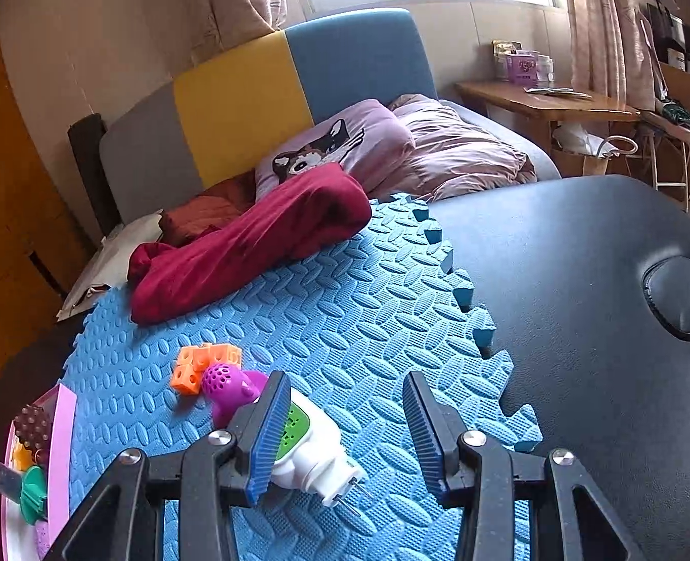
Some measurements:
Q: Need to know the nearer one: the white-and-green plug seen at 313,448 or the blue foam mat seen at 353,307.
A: The white-and-green plug
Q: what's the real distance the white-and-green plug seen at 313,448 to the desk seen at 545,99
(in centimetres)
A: 100.6 cm
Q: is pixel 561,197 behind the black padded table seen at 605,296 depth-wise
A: Yes
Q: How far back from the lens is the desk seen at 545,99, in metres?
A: 0.653 m
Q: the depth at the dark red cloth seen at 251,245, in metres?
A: 0.310 m
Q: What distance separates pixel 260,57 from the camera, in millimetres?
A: 699 mm
